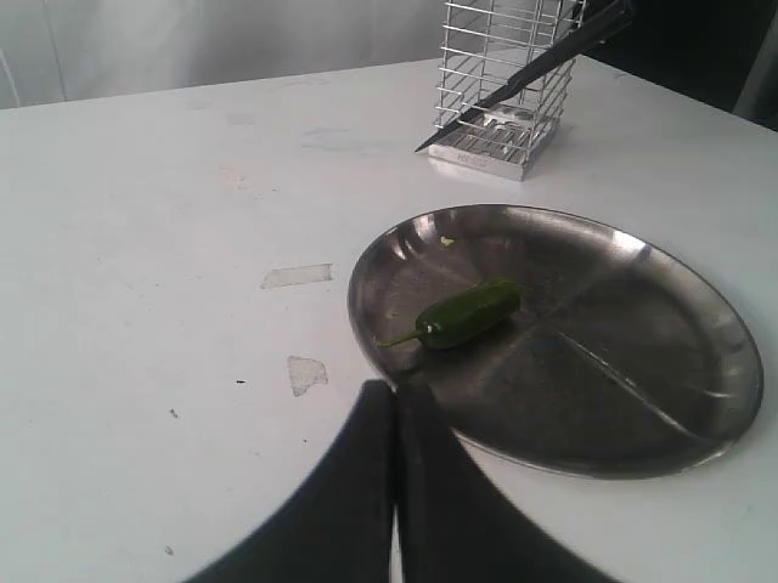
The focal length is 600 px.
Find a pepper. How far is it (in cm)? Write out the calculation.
Position in the image: (467, 312)
Endpoints: (397, 345), (518, 294)
Span in pixels = √((518 - 397)² + (345 - 294)²) = 131 px
Physical span ≈ 8.4 cm
Depth = focal length × physical span / span in pixels = 600 × 8.4 / 131 = 38.5 cm
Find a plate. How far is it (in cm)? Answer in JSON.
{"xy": [631, 363], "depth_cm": 36.5}
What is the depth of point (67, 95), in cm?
70.2
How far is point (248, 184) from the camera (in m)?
0.527
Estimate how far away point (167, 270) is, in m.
0.410
